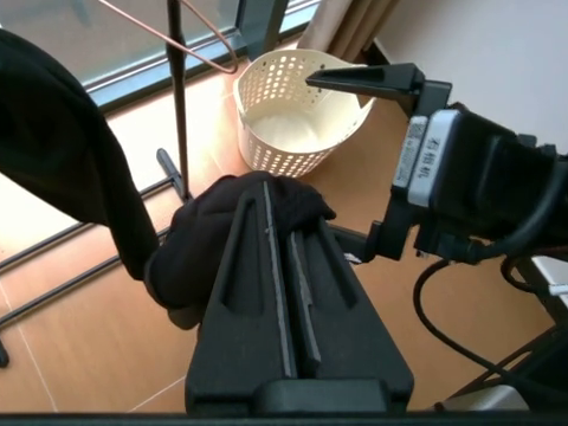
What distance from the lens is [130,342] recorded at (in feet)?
4.08

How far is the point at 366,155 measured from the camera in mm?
1650

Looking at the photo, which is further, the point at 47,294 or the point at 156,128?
the point at 156,128

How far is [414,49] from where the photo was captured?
1.60 meters

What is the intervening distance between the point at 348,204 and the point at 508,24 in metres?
0.77

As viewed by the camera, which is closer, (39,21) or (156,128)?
(39,21)

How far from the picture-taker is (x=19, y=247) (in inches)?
48.68

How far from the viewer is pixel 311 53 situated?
1345 millimetres

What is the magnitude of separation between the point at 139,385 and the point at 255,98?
1110mm

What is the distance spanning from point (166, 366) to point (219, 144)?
840 mm

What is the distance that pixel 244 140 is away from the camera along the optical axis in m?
1.32

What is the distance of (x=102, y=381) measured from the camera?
1.19m

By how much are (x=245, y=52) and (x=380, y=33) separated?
1.953 feet

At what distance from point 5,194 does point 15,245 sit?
7.67 inches

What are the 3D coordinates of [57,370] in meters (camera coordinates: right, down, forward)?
(-0.732, 0.513, 1.168)

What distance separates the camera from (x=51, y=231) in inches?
50.16

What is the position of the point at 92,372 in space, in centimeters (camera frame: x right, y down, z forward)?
(-62.3, 52.1, 119.2)

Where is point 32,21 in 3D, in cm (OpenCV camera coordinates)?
(-75.2, -57.4, 107.3)

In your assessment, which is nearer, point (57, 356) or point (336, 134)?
point (57, 356)

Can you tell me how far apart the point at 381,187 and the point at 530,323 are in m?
0.78

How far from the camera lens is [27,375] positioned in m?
1.14
